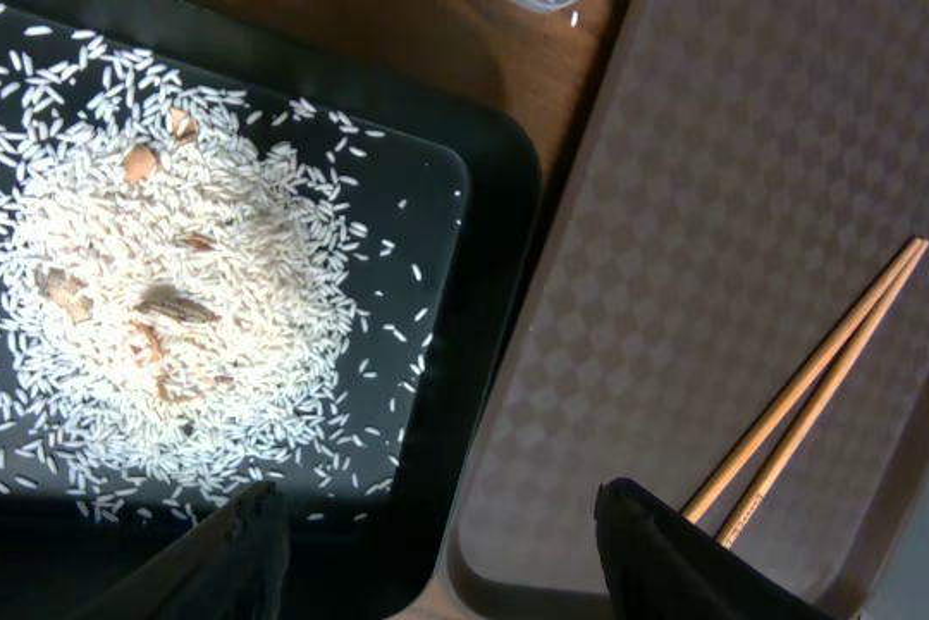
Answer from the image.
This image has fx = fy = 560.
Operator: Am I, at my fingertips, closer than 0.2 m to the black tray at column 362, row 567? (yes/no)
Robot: Yes
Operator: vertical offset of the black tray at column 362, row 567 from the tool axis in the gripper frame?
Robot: Down 0.121 m
